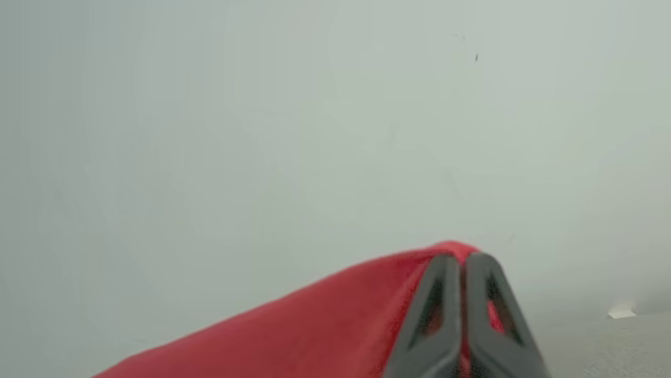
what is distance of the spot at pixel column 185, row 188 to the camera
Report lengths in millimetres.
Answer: About 579 millimetres
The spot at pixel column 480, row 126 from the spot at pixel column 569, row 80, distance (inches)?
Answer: About 6.2 inches
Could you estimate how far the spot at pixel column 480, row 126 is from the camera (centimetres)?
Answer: About 67.6 centimetres
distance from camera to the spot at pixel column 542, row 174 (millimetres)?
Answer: About 757 millimetres
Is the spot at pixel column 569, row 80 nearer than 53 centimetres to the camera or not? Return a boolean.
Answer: False
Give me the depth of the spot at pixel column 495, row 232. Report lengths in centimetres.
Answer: About 77.2 centimetres
